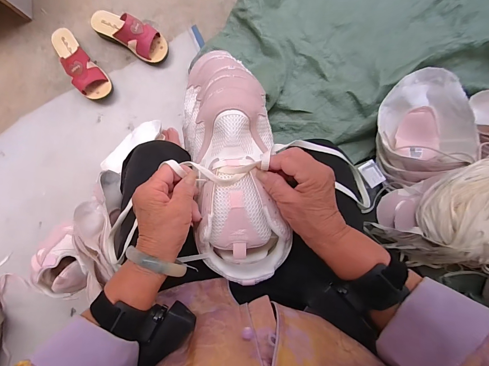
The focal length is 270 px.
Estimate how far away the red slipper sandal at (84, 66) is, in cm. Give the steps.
Endpoints: (52, 33), (106, 97)
Actual size ≈ 23.3 cm
Apparent size = √((106 - 52)² + (97 - 33)²) = 84 px
Depth = focal length × actual size / apparent size = 270 × 23.3 / 84 = 74.9 cm
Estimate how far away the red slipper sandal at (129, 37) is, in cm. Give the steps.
Endpoints: (94, 12), (166, 56)
Actual size ≈ 23.3 cm
Apparent size = √((166 - 94)² + (56 - 12)²) = 84 px
Depth = focal length × actual size / apparent size = 270 × 23.3 / 84 = 74.9 cm
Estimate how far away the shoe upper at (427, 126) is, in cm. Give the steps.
Endpoints: (376, 151), (474, 115)
Actual size ≈ 23.9 cm
Apparent size = √((474 - 376)² + (151 - 115)²) = 104 px
Depth = focal length × actual size / apparent size = 270 × 23.9 / 104 = 62.0 cm
